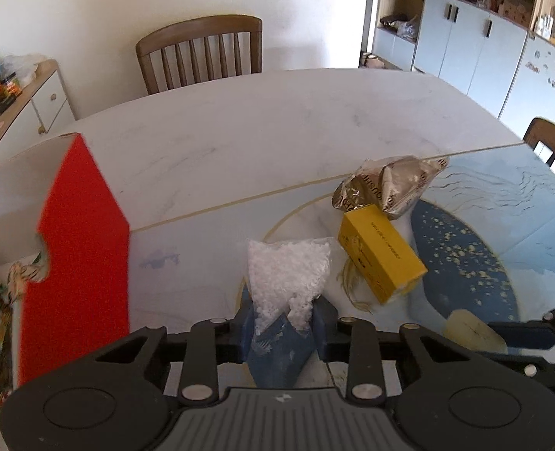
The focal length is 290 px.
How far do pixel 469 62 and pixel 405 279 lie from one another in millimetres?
2330

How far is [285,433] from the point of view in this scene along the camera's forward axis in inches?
1.78

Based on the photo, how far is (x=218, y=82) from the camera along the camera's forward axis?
445 millimetres

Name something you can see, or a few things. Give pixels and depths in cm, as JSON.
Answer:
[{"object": "crumpled silver foil pouch", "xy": [392, 187], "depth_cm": 20.9}, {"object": "round marble table", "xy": [247, 127], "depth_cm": 34.8}, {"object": "yellow box", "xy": [380, 257], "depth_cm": 18.9}, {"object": "red open box", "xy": [79, 251], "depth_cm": 14.4}]

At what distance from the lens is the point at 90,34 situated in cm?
70.2

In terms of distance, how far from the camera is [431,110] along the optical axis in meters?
0.401

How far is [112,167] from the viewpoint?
309 millimetres

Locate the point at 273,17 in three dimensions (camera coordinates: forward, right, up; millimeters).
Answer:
(934, -20, 828)

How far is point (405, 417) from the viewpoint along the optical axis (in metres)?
0.045

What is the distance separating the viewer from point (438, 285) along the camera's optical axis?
0.682 feet

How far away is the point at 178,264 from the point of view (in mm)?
223

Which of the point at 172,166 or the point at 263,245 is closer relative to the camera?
the point at 263,245

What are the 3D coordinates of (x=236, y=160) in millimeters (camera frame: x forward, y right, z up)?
(305, -44, 70)

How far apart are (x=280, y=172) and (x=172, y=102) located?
24.4 cm

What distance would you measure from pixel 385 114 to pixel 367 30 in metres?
2.829

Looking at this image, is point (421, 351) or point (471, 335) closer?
point (421, 351)

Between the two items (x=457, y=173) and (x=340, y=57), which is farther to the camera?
(x=340, y=57)

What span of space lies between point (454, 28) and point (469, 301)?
2400mm
